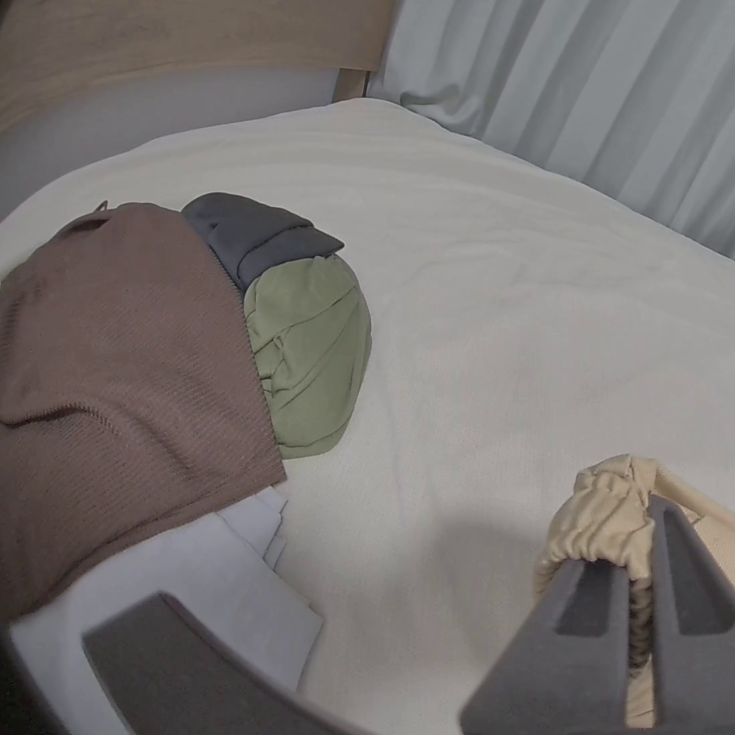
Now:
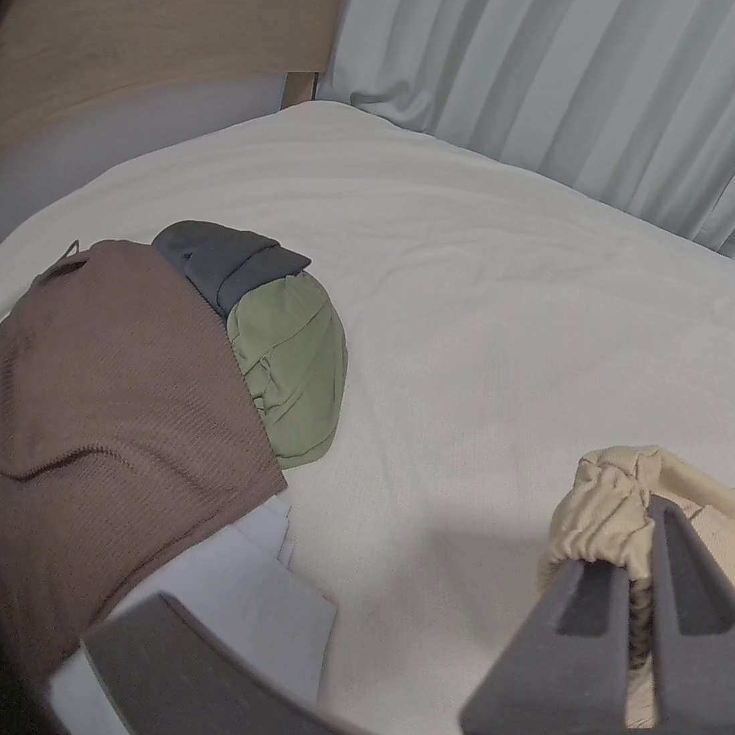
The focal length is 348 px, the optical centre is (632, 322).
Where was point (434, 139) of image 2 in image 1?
[481, 143]
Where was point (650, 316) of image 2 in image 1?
[692, 332]
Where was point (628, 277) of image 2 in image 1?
[671, 291]
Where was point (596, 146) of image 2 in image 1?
[642, 159]
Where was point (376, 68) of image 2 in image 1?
[427, 70]
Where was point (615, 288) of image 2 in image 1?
[658, 300]
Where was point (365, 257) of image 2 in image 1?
[401, 247]
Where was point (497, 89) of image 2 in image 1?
[546, 97]
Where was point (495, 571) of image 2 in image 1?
[507, 599]
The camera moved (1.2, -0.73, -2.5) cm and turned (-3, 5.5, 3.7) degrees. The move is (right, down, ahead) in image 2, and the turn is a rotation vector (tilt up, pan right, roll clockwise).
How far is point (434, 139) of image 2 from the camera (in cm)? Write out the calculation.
Match in image 1: (481, 143)
Lens distortion: too large to triangulate
Depth ≈ 84.4 cm
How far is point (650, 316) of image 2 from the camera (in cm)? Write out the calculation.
Match in image 1: (692, 332)
Lens distortion: small
Without the rotation = (692, 332) rotated by (3, -5.5, -3.7) degrees = (658, 311)
Shift in x = 658 - 650 = 8 px, too small to triangulate
Depth ≈ 55.2 cm
